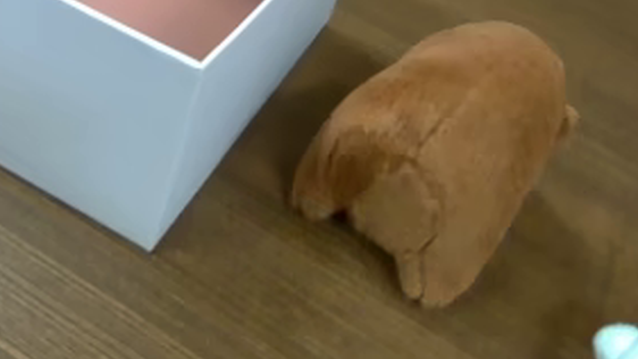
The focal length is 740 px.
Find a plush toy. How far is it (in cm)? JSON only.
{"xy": [434, 144], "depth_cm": 25.1}
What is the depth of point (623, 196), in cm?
36.5
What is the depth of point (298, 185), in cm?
30.0
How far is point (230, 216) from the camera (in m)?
0.299
